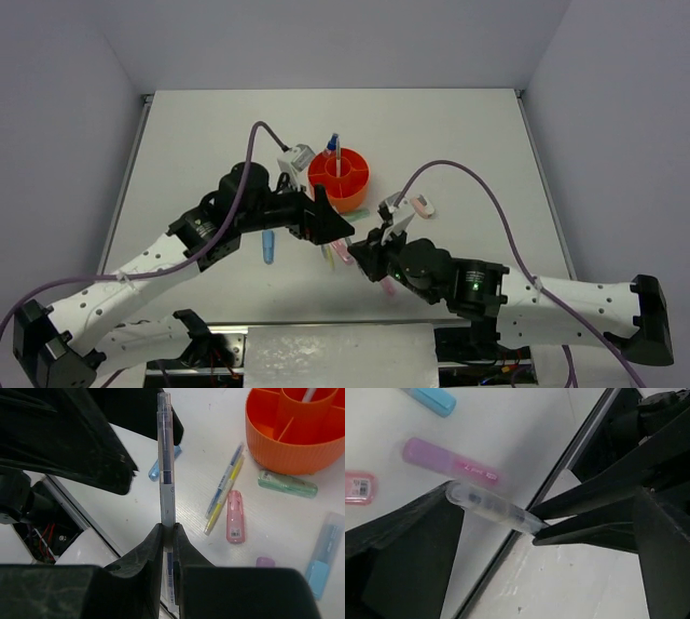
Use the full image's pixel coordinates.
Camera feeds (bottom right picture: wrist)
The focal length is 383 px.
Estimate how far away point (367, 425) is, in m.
0.34
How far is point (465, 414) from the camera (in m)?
0.41
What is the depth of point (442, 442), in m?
0.39
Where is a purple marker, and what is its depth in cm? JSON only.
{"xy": [449, 464], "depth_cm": 37.3}
